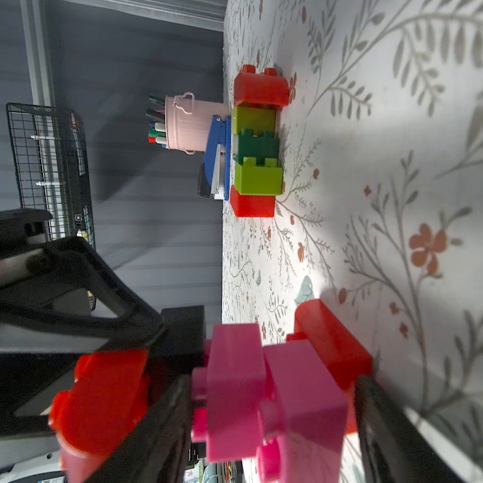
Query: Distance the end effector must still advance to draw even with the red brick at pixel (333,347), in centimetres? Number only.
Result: 1.4
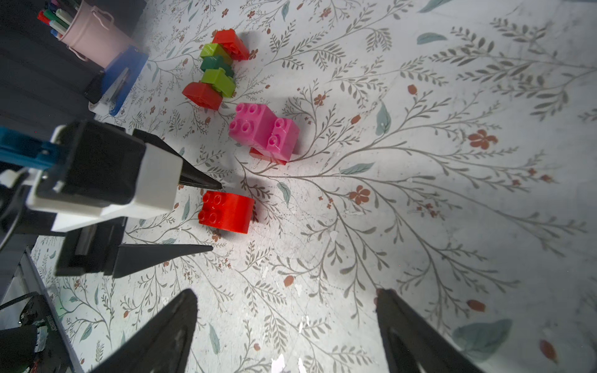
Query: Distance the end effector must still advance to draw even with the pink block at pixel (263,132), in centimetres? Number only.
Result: 11.9
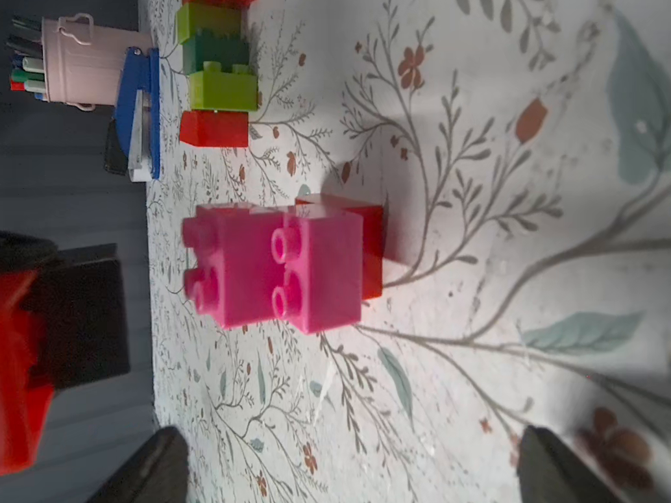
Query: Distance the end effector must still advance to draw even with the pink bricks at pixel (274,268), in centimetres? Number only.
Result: 4.9
